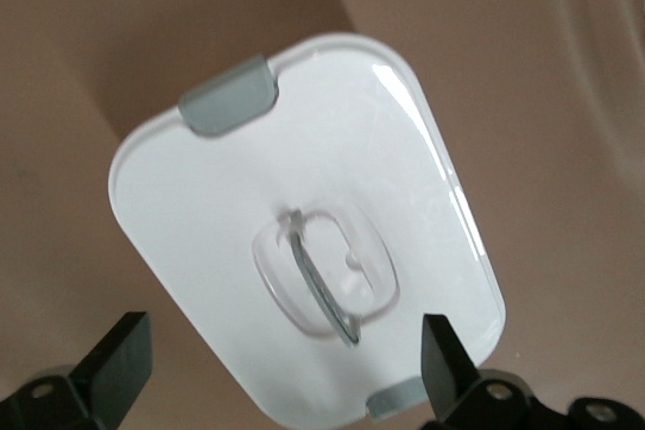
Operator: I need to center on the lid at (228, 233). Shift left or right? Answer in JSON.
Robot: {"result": "left"}
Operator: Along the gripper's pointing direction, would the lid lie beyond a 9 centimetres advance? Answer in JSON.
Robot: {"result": true}
